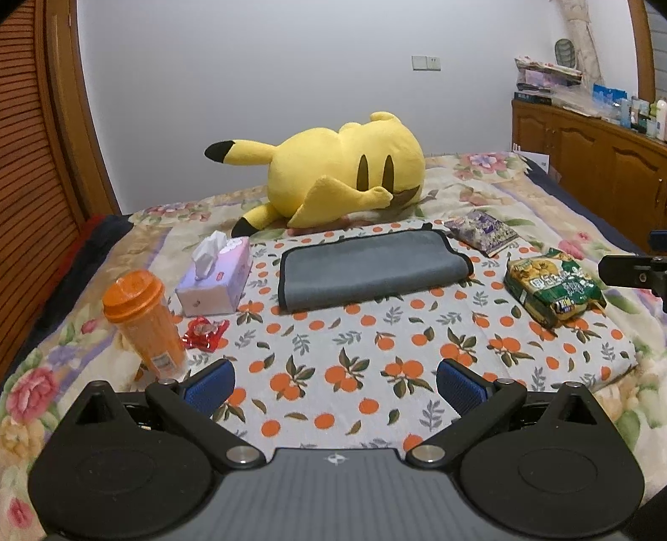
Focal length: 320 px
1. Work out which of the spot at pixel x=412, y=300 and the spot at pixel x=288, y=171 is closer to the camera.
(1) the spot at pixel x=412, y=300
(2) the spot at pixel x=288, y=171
1
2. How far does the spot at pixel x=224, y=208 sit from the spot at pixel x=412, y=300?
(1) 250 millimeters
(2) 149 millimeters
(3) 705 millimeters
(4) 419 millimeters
3
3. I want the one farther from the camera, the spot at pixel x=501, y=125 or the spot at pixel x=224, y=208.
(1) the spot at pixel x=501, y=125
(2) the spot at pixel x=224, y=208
1
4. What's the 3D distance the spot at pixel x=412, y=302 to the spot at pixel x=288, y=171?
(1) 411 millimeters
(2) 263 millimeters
1
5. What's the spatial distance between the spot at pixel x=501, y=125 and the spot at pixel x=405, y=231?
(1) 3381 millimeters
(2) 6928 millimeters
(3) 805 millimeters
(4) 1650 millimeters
4
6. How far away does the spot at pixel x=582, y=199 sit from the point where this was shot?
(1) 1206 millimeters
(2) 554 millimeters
1
